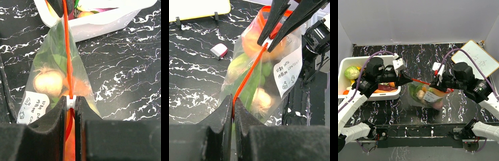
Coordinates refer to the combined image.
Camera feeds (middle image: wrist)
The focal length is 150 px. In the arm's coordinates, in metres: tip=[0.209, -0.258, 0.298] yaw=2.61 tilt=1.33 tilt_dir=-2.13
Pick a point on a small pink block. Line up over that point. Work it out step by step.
Small pink block: pixel (218, 50)
Spot straight below the gripper: (224, 133)
Error right in the image ≈ -0.030 m
Error up in the image ≈ 0.269 m
Image right, in the arm's axes = (cos(yaw), sin(yaw)) = (cos(2.61), sin(2.61)) = (-0.862, 0.507)
Image up, in the arm's axes = (-sin(yaw), cos(yaw)) = (-0.507, -0.862)
Move = error right * image right + error up * image up = -0.030 * (-0.862, 0.507) + 0.269 * (-0.507, -0.862) = (-0.111, -0.247) m
Goal = tip + move = (0.209, -0.258) + (-0.111, -0.247) = (0.098, -0.505) m
Distance to move = sqrt((-0.111)^2 + (-0.247)^2) = 0.271 m
Lined up before moving (within 0.02 m)? 0.271 >= 0.02, so no
